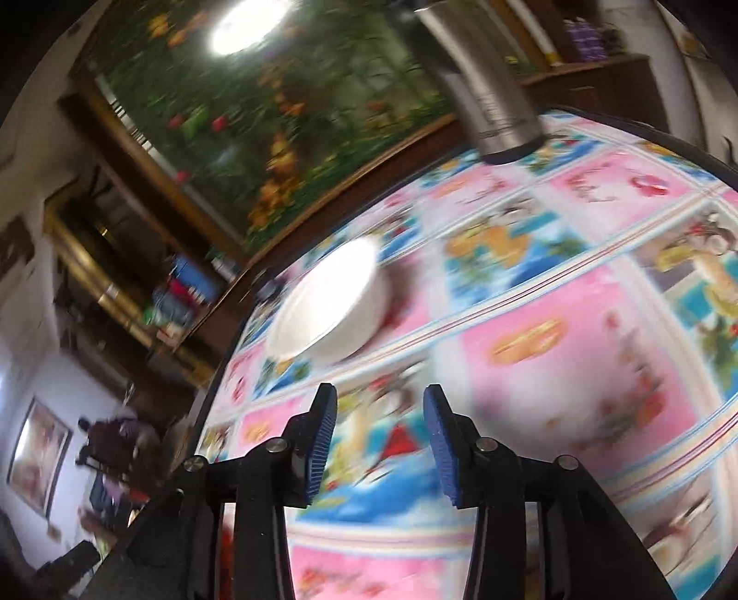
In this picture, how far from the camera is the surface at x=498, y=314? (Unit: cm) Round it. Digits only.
19
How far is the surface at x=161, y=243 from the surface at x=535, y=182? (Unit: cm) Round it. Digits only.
223
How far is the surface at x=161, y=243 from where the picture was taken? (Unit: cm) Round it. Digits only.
159
